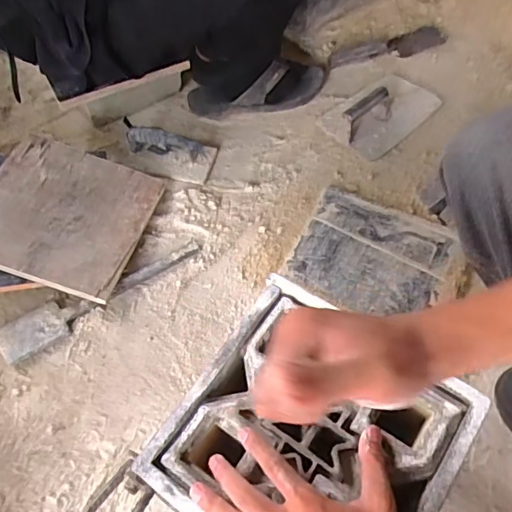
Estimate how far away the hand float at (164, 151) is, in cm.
90.7
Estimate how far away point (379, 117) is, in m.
0.91
